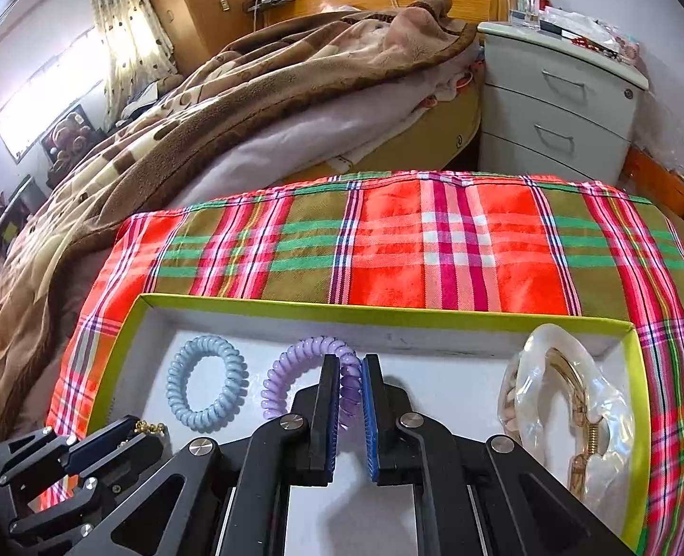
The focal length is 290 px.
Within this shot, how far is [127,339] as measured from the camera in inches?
5.72

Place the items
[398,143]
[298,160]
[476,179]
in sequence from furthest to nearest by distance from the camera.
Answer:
[398,143], [298,160], [476,179]

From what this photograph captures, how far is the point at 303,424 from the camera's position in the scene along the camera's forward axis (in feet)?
0.24

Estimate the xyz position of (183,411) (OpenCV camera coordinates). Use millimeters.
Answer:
(-88, 73, 133)

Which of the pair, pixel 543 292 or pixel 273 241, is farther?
pixel 273 241

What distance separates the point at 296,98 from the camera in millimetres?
377

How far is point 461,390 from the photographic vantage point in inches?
4.58

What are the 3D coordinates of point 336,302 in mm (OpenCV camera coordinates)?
(-3, 13, 156)

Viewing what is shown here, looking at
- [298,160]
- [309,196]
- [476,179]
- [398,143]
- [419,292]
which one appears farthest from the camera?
[398,143]

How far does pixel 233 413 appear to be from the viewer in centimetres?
13.1

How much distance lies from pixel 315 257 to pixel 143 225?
20.3 centimetres

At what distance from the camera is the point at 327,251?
0.18 metres

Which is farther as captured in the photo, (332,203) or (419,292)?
(332,203)

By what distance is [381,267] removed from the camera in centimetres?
16.1

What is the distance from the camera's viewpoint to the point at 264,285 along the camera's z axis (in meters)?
0.17

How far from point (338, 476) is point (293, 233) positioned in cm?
14.8

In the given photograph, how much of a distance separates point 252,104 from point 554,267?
0.45 meters

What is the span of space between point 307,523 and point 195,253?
0.20 metres

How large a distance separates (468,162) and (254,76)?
667 mm

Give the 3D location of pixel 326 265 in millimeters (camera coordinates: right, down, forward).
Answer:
(-9, -7, 170)

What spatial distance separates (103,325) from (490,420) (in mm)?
283

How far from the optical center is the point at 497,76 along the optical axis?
491mm

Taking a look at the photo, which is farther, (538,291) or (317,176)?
(317,176)
